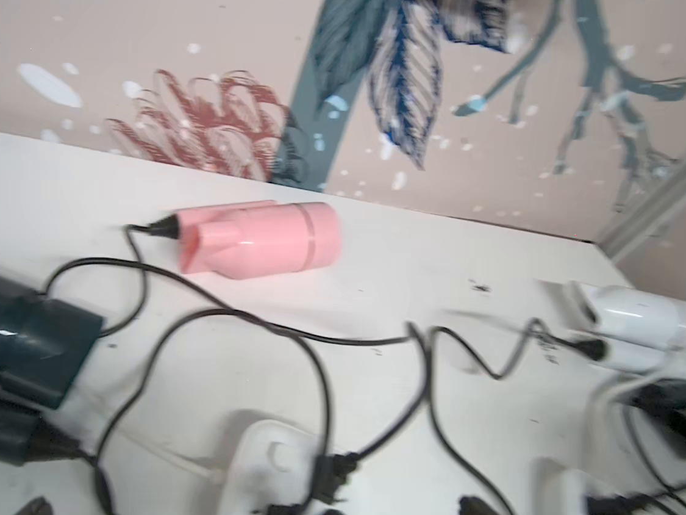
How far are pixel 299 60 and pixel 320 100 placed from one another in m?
0.055

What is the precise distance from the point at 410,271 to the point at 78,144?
44.0cm

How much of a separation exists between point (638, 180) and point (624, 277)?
15.0 centimetres

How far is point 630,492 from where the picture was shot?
0.448 meters

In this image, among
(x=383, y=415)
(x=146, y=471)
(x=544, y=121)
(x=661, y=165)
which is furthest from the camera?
(x=661, y=165)

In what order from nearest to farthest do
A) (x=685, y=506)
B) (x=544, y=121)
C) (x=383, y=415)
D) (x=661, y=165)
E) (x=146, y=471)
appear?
(x=146, y=471), (x=383, y=415), (x=685, y=506), (x=544, y=121), (x=661, y=165)

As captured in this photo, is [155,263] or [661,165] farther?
[661,165]

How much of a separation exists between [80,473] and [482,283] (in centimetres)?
51.4

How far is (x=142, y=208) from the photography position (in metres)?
0.413

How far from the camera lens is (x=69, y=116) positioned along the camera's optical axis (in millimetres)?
438

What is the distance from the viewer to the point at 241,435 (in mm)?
299

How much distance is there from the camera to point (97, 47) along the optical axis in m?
0.411

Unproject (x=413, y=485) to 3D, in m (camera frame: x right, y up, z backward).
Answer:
(0.052, -0.172, -0.341)

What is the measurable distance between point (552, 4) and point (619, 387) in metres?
0.425

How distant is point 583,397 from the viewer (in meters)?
0.520

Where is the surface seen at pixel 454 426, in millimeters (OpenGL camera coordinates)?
(97, -147, -403)

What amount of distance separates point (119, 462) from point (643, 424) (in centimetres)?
55.3

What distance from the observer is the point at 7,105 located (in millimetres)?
406

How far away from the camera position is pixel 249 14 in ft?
1.481

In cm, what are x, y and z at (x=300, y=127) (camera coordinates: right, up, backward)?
(-6.2, 15.9, -55.4)

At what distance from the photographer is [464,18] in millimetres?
540

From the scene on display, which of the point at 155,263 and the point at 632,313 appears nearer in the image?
the point at 155,263

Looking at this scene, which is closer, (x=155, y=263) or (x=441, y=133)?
(x=155, y=263)
